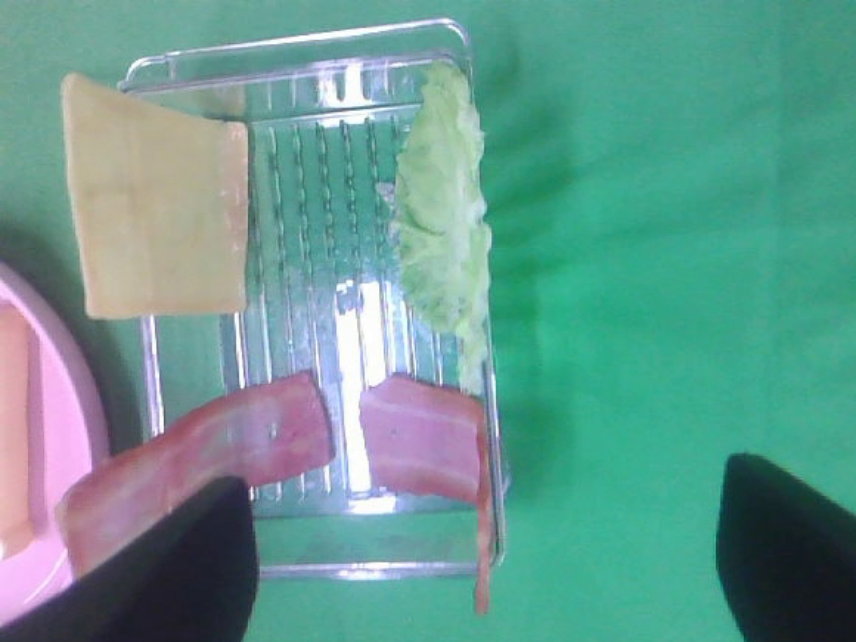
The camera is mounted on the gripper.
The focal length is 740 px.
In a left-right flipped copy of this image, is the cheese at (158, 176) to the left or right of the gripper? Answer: Right
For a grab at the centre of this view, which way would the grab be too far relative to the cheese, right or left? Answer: Right
